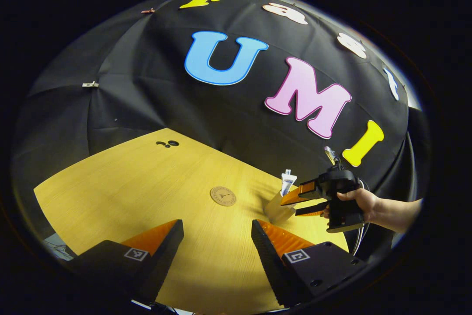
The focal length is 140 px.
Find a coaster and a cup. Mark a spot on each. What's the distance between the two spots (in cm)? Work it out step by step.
Coaster: at (222, 195), depth ≈ 43.8 cm
Cup: at (277, 212), depth ≈ 39.4 cm
Offset in the image plane ≈ 18.2 cm
Depth offset = 43.8 − 39.4 = 4.4 cm
Total distance = √(offset in the image plane² + depth offset²) = √(18.2² + 4.4²) = 18.7 cm
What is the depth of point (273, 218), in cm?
40.1
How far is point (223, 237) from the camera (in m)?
0.29
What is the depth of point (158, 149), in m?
0.52
